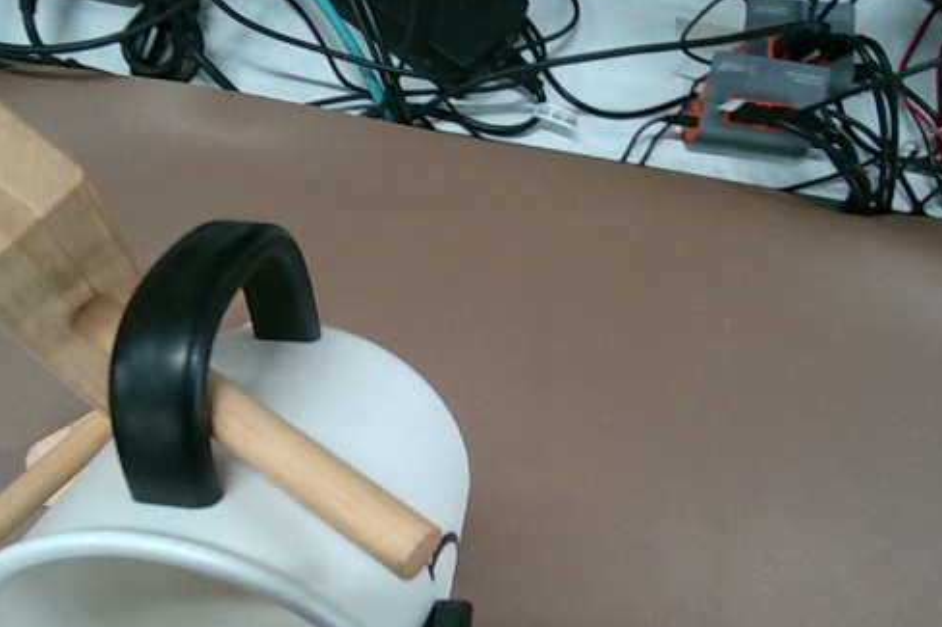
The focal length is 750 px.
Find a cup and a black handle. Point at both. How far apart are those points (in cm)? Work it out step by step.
Cup: at (122, 593), depth: about 18.4 cm
Black handle: at (165, 340), depth: about 11.4 cm
Difference in the image plane: about 7.0 cm
Depth difference = 18.4 - 11.4 = 7.0 cm
Straight-line distance = sqrt(difference in the image plane^2 + depth difference^2) = sqrt(7.0^2 + 7.0^2) = 9.9 cm
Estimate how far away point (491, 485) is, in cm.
46.3
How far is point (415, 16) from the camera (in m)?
0.506
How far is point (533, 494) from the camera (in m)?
0.466
